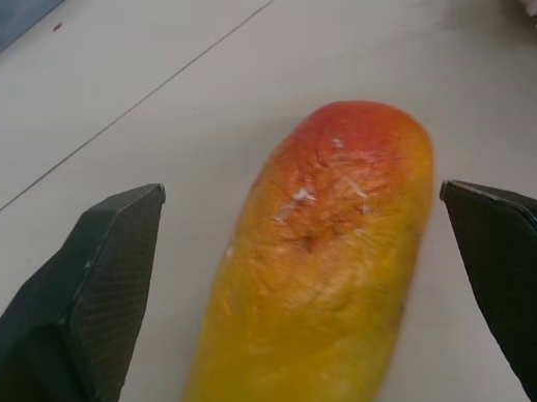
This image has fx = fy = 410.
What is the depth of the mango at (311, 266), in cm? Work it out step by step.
True span ≈ 4.9 cm
Opposite edges: (230, 244), (407, 292)
Span in the image = √((407 − 230)² + (292 − 244)²) = 183 px
Depth = focal length × true span ÷ span in the image = 410 × 4.9 ÷ 183 = 11.0 cm
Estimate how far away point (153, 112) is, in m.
0.210
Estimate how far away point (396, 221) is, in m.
0.109
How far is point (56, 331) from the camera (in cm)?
5.5
